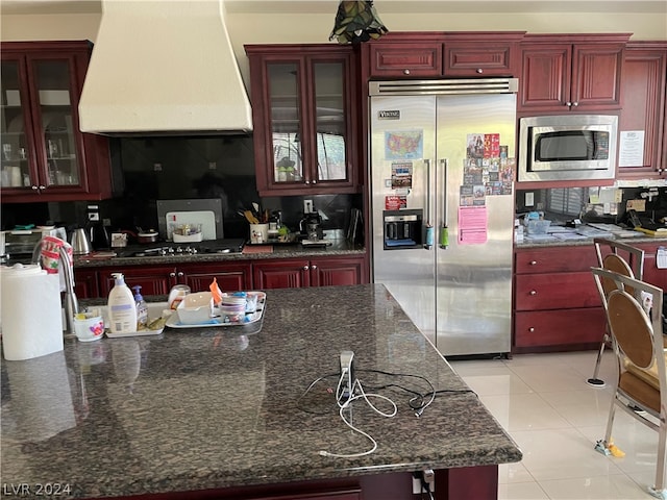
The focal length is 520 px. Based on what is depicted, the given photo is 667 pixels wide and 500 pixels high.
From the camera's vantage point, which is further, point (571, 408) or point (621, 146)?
point (621, 146)

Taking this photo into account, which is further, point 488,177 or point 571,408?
point 488,177

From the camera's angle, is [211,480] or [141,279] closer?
[211,480]

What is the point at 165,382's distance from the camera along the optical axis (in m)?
1.47

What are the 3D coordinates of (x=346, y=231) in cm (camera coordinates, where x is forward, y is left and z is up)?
(412, -10, 14)

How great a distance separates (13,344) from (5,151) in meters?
2.52

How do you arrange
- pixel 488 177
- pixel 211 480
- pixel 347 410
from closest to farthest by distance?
pixel 211 480
pixel 347 410
pixel 488 177

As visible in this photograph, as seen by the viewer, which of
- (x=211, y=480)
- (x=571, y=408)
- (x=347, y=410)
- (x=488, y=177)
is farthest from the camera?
(x=488, y=177)

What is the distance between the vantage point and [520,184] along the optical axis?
150 inches

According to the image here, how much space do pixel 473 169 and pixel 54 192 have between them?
9.56 feet

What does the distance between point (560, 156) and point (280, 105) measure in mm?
2037

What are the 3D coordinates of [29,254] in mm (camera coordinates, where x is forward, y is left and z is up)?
(3646, 2123, -33)

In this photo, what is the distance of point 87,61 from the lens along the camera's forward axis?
355cm

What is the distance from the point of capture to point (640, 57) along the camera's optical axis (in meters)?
3.90

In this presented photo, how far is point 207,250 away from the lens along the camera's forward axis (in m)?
3.62

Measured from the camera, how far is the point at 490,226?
144 inches

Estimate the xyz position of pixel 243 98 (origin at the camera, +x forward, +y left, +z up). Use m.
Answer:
(2.33, 0.40, 0.68)

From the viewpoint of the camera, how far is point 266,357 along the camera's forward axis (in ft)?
5.38

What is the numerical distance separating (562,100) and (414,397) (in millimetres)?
3166

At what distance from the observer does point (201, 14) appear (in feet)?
7.56

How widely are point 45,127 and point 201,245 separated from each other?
1.33m

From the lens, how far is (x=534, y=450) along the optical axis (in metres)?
2.63

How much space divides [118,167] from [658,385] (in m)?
3.66
